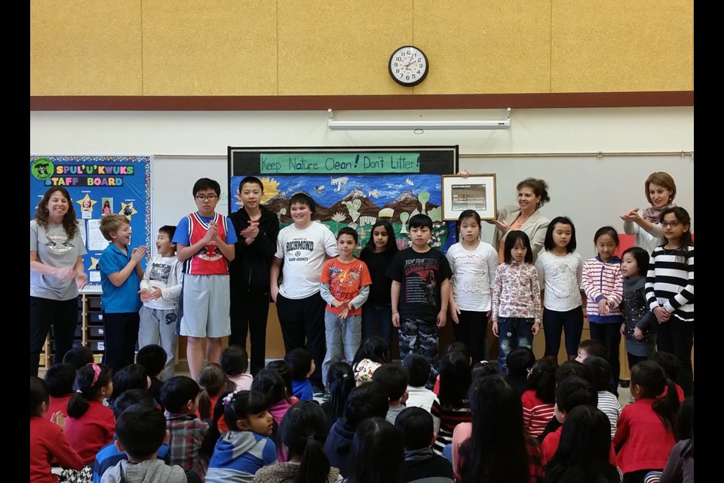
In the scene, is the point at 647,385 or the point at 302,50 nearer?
the point at 647,385

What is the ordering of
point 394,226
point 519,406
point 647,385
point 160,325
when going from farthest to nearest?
1. point 394,226
2. point 160,325
3. point 647,385
4. point 519,406

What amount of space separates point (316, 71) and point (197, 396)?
352cm

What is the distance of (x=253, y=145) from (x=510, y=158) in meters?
2.30

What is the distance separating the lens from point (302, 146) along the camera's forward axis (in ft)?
18.1

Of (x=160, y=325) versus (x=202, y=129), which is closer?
(x=160, y=325)

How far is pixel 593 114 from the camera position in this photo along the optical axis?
18.0 ft

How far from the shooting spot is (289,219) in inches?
209

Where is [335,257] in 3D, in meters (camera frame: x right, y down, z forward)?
(-0.19, 0.12, 4.49)

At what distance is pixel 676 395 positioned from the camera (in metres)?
2.39

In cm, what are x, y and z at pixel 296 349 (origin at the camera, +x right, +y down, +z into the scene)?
(-32, 52, 299)

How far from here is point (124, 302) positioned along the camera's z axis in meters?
4.16

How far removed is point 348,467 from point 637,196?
4.32 meters

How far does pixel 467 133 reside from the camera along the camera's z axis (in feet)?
18.1

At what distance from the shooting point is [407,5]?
208 inches

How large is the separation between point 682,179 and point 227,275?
4.03 meters

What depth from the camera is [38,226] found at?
3.90 meters

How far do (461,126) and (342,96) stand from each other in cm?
108

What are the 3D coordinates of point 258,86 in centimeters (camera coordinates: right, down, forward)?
(-90, -134, 534)

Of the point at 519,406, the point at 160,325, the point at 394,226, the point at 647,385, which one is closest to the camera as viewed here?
the point at 519,406

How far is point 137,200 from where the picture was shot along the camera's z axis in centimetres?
561

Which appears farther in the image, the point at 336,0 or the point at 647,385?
the point at 336,0

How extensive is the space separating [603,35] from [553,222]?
6.37ft
